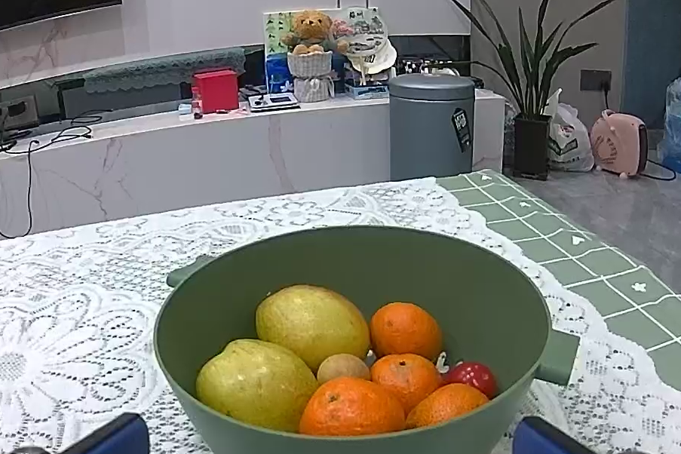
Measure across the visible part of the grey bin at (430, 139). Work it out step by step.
Actual size ≈ 23.8 cm
Opposite edges: (390, 126), (473, 126)
Size in the image = 473 − 390 = 83 px
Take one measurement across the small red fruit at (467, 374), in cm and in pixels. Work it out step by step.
Actual size ≈ 2.7 cm
Opposite edges: (449, 369), (496, 384)
Size in the image = √((496 − 449)² + (384 − 369)²) = 49 px
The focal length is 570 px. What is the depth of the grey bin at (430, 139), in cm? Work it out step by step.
Distance from the camera = focal length × actual size / size in the image = 570 × 23.8 / 83 = 163.4 cm
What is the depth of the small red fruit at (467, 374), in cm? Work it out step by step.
Distance from the camera = focal length × actual size / size in the image = 570 × 2.7 / 49 = 31.4 cm
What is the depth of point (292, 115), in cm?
163.7
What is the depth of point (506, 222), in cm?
57.6
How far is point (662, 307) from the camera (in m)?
0.409
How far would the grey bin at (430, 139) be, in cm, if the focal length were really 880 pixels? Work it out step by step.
Distance from the camera = focal length × actual size / size in the image = 880 × 23.8 / 83 = 252.3 cm
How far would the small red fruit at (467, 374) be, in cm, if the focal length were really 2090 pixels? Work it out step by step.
Distance from the camera = focal length × actual size / size in the image = 2090 × 2.7 / 49 = 115.2 cm
